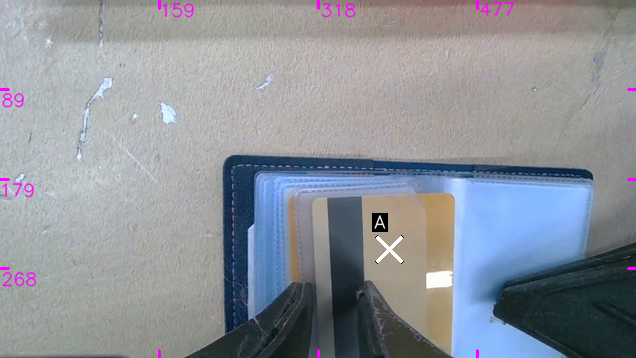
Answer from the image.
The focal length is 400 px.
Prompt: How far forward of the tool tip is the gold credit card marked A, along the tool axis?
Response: roughly 1.5cm

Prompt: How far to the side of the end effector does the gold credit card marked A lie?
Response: 2.2cm right

